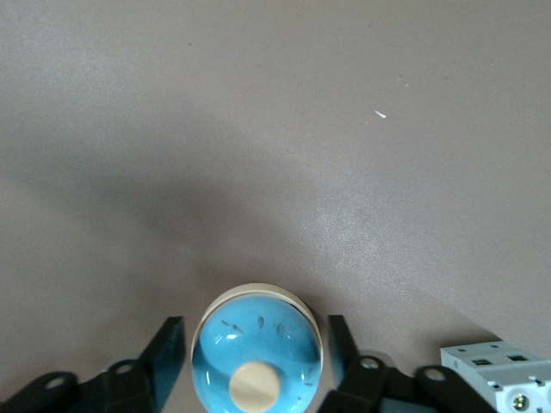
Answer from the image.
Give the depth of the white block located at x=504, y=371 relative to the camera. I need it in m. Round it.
The camera is 0.14 m from the white block located at x=504, y=371.

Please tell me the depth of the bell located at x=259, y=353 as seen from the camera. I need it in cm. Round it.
Looks like 13 cm.

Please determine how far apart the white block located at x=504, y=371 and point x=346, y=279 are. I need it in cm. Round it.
roughly 8 cm

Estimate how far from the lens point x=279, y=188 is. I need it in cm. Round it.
I'd say 17 cm.

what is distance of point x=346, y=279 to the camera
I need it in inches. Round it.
7 in from the camera.

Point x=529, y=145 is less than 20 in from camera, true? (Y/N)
Y.

